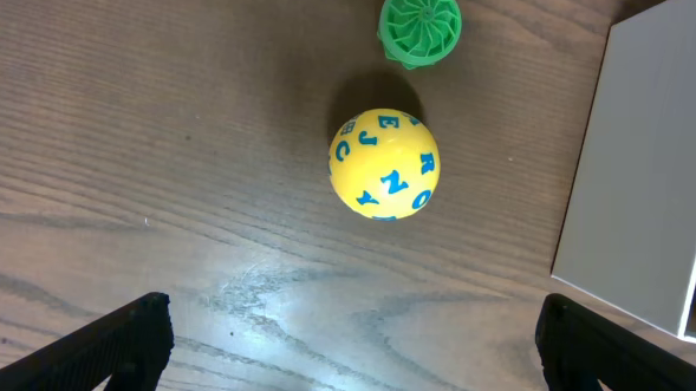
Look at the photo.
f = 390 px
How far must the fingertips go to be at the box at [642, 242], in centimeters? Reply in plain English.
19.3 cm from the fingertips.

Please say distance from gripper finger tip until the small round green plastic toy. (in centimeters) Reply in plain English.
20.0 cm from the fingertips.

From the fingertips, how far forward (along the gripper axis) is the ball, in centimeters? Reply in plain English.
Looks like 11.2 cm.

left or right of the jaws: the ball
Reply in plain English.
I'd say right.

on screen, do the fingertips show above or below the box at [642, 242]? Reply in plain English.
In the frame, the fingertips are below the box at [642, 242].

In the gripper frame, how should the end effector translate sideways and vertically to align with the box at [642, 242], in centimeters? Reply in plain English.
It's 15.8 cm right and 4.9 cm down.

